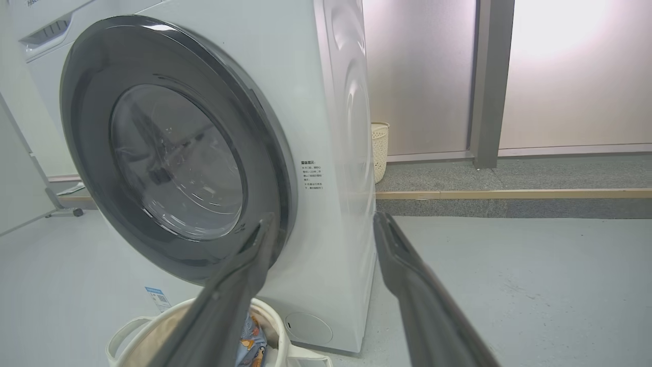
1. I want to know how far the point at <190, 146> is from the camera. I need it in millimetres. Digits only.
470
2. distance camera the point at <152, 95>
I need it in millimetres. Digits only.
430
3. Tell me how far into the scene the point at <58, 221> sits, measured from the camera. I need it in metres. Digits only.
1.702
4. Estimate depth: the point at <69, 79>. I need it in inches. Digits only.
16.3
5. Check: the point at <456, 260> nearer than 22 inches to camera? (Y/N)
N
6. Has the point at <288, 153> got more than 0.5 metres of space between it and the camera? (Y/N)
N
